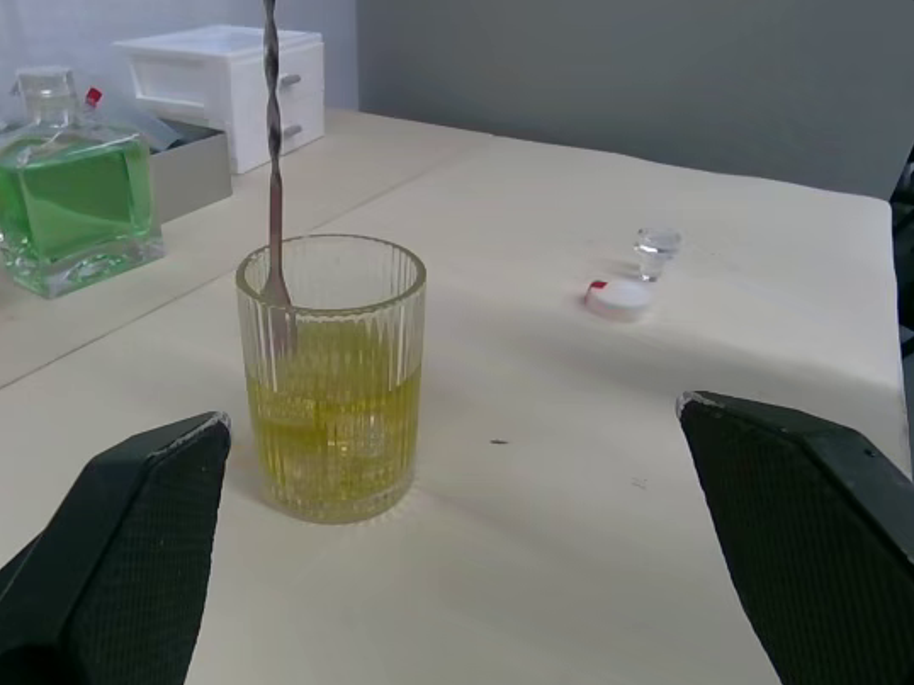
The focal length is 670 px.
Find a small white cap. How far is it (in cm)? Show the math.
Position in the image: (622, 300)
Edges: (585, 300), (651, 300)
Apparent size = 651 - 585 = 66 px
Actual size ≈ 4.1 cm
Depth = focal length * actual size / apparent size = 670 * 4.1 / 66 = 41.6 cm
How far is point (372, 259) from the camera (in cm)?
26.9
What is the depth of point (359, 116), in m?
0.828
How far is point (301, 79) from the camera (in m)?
0.672
